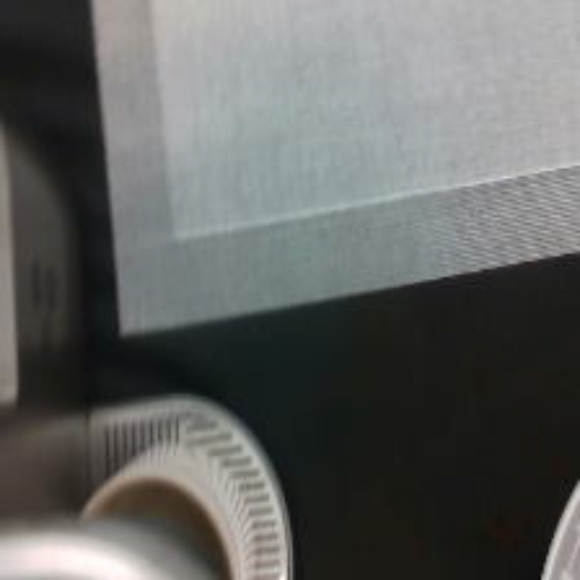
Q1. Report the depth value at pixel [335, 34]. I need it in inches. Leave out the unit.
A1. 18.3

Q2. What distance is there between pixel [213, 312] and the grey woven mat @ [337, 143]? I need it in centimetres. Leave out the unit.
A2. 12.0

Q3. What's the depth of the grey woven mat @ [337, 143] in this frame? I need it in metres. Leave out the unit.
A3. 0.459

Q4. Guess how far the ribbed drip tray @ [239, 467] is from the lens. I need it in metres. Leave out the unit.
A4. 0.418

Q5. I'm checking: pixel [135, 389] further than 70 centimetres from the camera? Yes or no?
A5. No.

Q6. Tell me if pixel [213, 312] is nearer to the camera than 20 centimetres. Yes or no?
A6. No.

